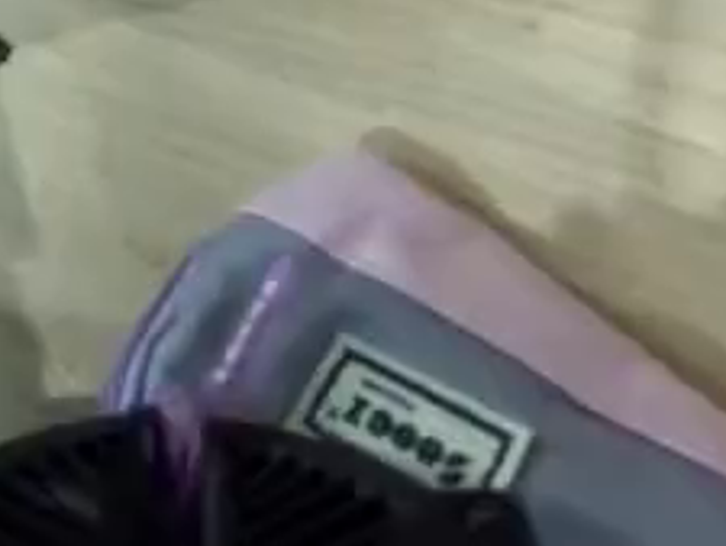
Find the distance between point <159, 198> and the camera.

0.287 metres

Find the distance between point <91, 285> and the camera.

0.306 metres

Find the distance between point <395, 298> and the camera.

0.229 metres

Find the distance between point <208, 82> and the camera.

0.272 metres

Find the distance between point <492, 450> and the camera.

0.221 metres

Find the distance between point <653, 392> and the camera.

0.229 metres

